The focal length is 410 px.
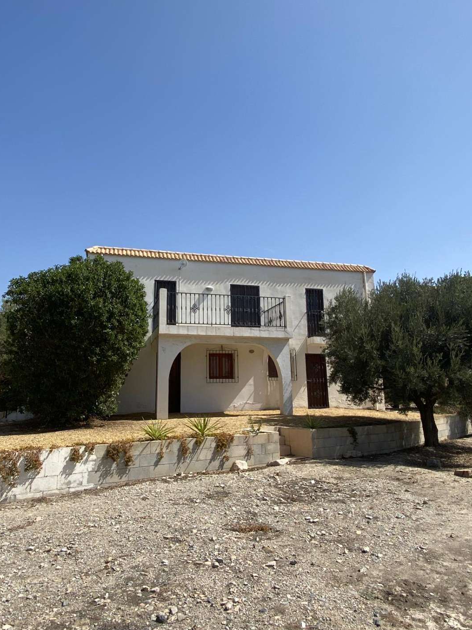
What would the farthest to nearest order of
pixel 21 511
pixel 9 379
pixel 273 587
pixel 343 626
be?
pixel 9 379 → pixel 21 511 → pixel 273 587 → pixel 343 626

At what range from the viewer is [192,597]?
3.44 m

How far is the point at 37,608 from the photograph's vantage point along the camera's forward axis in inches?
130

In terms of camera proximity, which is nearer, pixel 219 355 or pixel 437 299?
pixel 437 299

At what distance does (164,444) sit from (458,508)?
495 cm

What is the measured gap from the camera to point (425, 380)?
961 centimetres

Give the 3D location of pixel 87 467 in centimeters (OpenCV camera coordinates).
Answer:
(-254, 259, 702)

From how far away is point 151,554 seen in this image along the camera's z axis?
432 centimetres

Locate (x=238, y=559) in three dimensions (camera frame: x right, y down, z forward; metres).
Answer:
(0.03, 2.50, 4.21)

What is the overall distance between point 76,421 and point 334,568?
8.73 metres

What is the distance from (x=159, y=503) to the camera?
6.09 m

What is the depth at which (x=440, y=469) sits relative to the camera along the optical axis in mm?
9153

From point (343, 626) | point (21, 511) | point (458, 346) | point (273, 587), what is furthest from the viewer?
point (458, 346)

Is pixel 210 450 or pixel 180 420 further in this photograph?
pixel 180 420

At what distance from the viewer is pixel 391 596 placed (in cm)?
346

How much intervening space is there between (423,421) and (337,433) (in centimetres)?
317

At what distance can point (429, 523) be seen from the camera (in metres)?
5.40

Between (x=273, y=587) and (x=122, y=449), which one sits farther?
(x=122, y=449)

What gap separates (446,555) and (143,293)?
932 cm

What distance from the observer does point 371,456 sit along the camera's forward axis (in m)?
10.3

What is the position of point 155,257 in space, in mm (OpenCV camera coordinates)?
(-2860, -2026, 14708)

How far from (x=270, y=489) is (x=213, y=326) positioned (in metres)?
6.34

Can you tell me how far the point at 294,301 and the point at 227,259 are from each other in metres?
3.05
